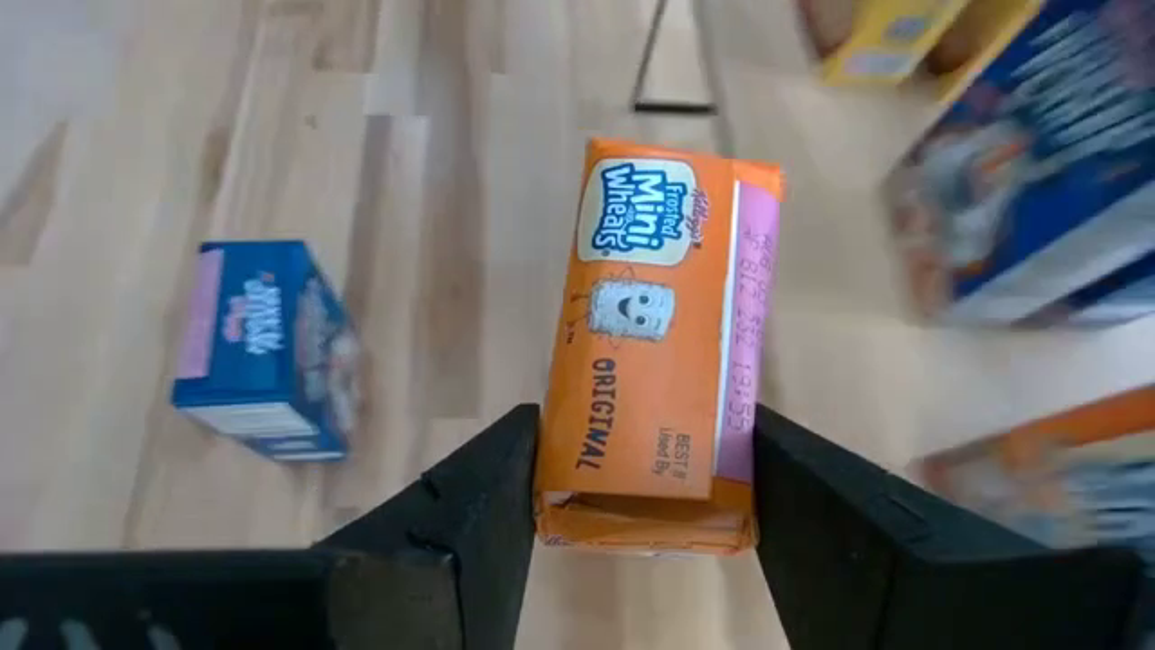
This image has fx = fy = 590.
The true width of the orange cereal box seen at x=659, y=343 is 3.4 cm.
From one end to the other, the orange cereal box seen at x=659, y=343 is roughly 7.2 cm.
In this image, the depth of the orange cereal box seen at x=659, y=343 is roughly 9.6 cm.
